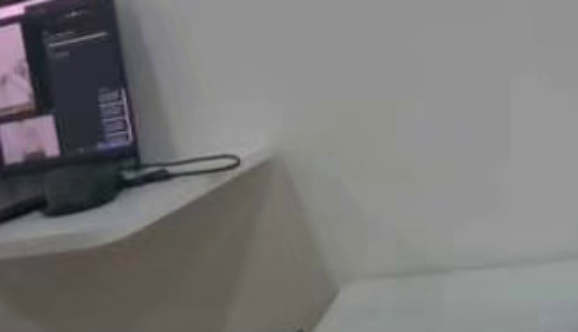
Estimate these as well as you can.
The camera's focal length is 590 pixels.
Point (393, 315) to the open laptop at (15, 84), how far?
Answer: about 60.9 cm
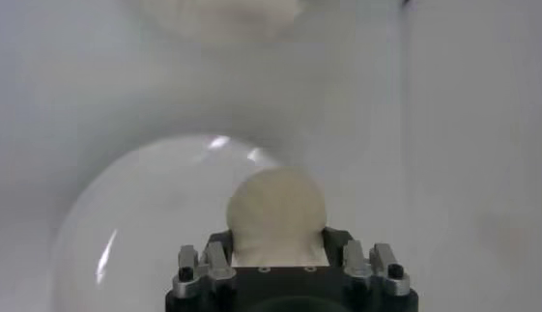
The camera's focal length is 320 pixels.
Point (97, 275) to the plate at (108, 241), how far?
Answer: about 3.8 cm
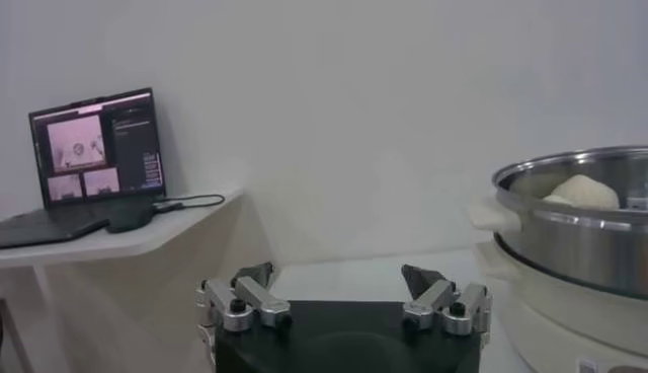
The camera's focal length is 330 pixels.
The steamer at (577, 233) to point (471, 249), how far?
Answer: about 44.0 cm
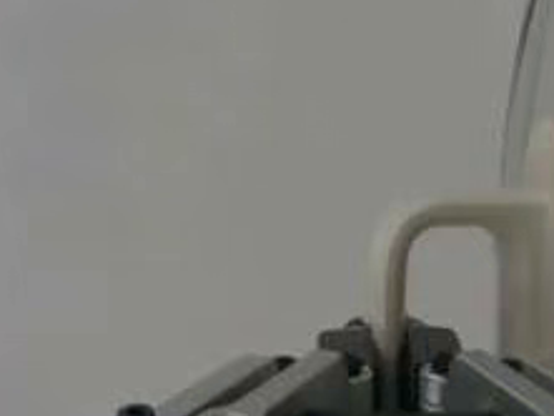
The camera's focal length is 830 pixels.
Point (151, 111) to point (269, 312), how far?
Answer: about 15.5 cm
